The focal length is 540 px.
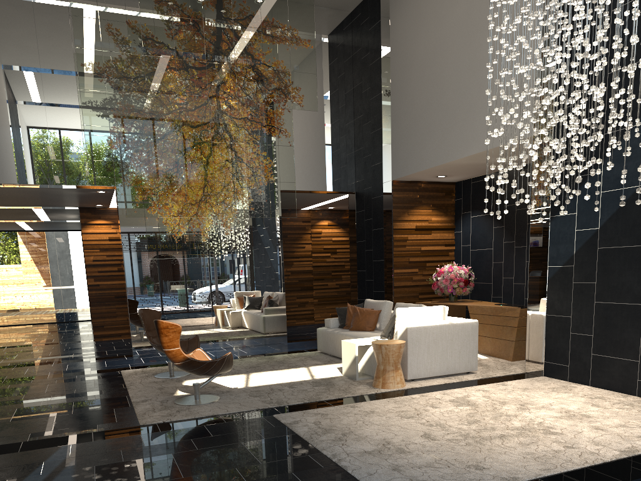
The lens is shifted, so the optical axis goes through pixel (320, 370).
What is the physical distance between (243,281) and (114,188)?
2611 mm

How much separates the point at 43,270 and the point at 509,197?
1404cm

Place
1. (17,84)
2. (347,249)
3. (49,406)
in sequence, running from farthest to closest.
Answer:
(347,249), (17,84), (49,406)

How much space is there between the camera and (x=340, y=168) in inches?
401

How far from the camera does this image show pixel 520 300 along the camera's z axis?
8.47 metres

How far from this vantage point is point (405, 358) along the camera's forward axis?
6380 mm

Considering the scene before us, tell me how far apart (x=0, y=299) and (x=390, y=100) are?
13.2 meters

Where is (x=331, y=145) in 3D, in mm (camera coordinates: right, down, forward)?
(204, -4182, 10054)

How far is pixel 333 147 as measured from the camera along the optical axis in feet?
33.1

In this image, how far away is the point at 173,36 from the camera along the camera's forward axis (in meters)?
7.90

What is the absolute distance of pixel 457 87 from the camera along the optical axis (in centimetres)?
736

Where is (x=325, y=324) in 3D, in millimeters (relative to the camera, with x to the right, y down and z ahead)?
(86, -737, 8742)

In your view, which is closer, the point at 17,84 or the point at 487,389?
the point at 487,389

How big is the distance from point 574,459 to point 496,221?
5976mm

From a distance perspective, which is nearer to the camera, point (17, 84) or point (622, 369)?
point (622, 369)

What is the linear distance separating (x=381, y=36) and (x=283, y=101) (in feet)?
6.75

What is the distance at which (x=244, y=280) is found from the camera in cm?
981

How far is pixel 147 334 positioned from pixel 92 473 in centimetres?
366

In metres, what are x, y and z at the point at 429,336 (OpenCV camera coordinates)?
(1.30, -0.41, 6.41)

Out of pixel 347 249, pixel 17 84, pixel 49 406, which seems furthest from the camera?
pixel 347 249

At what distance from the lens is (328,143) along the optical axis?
395 inches

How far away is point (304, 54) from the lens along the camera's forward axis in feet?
28.5
